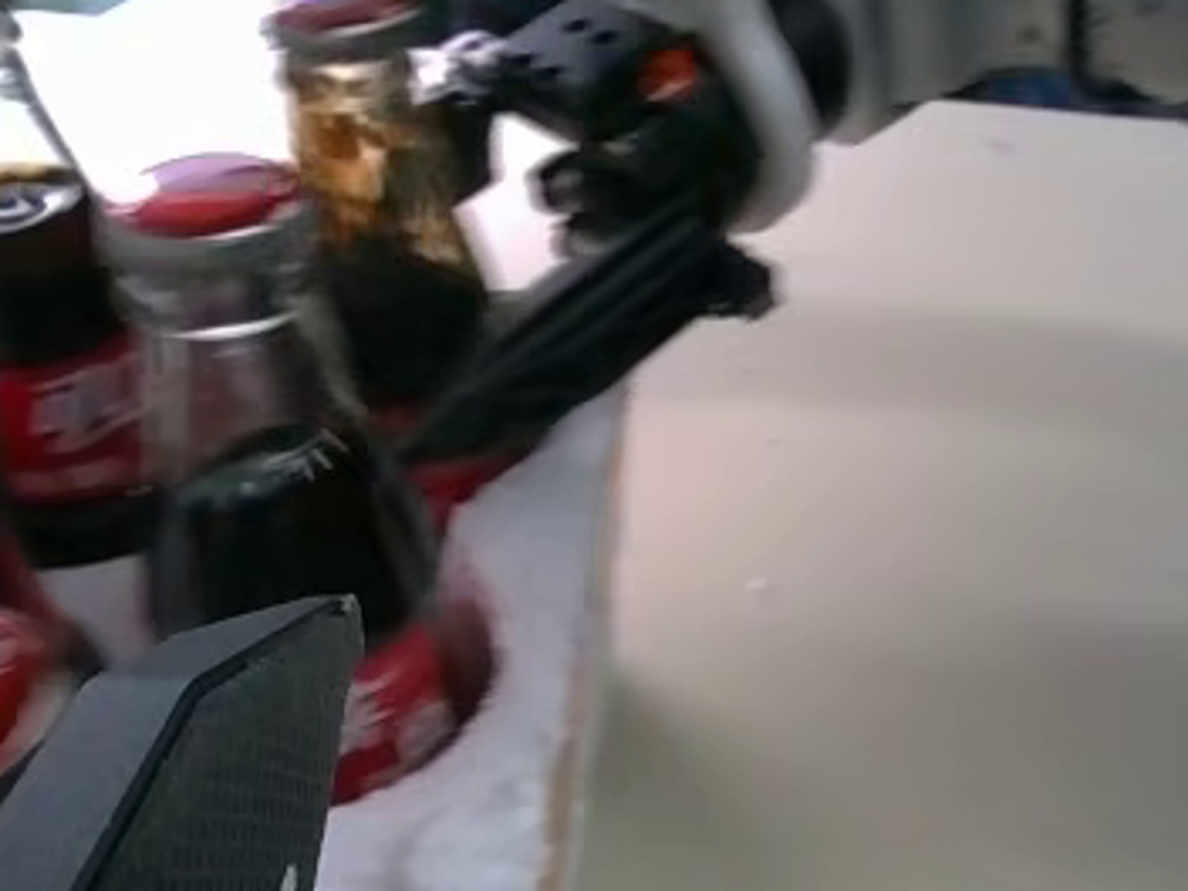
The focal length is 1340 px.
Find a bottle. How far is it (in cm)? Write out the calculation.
Location: (281, 501)
Endpoints: (134, 194), (390, 782)
Span in pixels = √((390 - 134)² + (782 - 194)²) = 641 px
Real span ≈ 9.3 cm
Depth = focal length × real span / span in pixels = 1340 × 9.3 / 641 = 19.4 cm
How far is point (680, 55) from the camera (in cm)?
27.2
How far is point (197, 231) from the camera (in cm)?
16.9
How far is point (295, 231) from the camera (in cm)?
17.5
